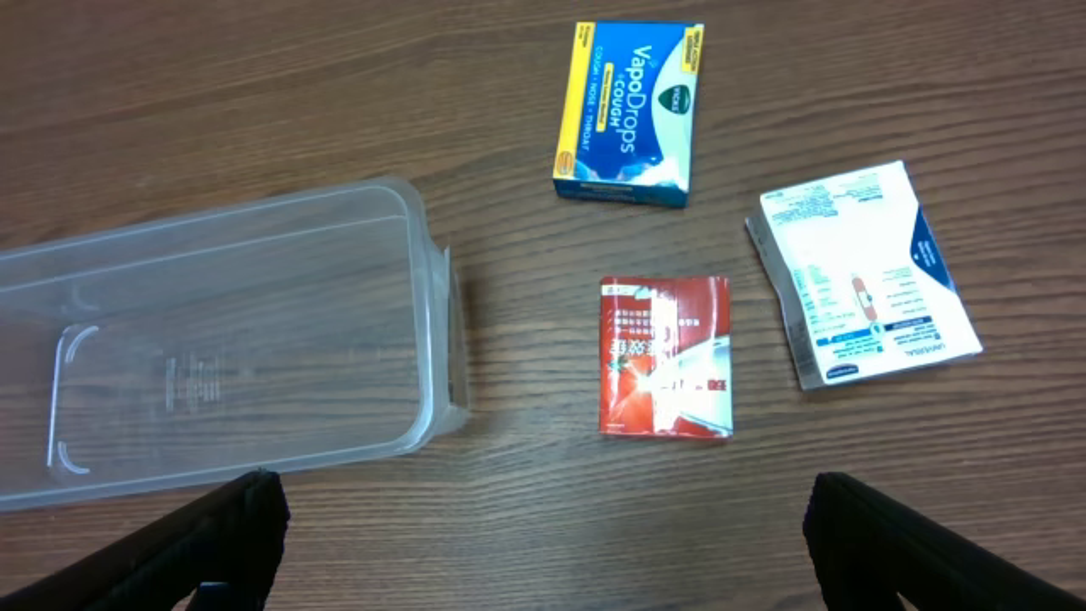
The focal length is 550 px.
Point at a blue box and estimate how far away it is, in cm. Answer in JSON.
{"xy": [623, 153], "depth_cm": 32.9}
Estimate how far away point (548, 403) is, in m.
0.331
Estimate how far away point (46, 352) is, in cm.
39.2
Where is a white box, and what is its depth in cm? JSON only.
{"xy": [876, 319], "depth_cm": 27.7}
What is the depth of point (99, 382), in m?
0.380
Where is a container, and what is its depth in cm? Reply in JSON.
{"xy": [231, 336], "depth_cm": 37.2}
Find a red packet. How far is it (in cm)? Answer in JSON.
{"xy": [666, 314], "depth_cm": 30.2}
